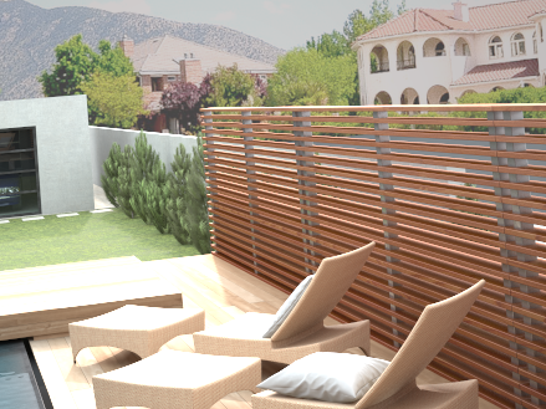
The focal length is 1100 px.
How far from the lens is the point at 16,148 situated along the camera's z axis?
26.2m

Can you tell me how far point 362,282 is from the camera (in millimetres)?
8828

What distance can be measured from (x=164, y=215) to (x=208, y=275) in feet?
28.6

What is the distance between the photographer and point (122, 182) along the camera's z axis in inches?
946

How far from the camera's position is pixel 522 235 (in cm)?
615

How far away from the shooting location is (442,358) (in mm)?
7434

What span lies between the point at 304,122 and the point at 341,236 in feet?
4.04

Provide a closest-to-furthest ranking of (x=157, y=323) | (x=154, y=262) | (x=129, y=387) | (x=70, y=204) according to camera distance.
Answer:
(x=129, y=387), (x=157, y=323), (x=154, y=262), (x=70, y=204)

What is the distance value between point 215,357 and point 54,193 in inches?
782

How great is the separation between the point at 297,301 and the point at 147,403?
1.31 m

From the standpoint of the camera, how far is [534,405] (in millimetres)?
6318

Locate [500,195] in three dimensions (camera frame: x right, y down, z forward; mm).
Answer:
(1286, -59, 6403)

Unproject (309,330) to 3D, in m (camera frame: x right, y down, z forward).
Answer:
(0.24, 0.85, 7.89)

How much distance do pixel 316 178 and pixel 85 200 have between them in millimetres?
17880

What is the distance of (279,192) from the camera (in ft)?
34.3

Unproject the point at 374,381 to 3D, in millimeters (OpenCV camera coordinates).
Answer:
(542, 932, 6219)

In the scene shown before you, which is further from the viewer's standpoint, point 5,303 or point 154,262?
point 154,262

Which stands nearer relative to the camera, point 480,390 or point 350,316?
point 480,390

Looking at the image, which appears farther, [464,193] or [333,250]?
[333,250]

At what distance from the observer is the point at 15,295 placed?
10154 mm

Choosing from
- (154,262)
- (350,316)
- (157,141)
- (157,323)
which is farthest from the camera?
(157,141)

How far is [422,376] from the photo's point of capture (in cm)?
748

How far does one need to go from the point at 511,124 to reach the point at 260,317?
9.35 feet
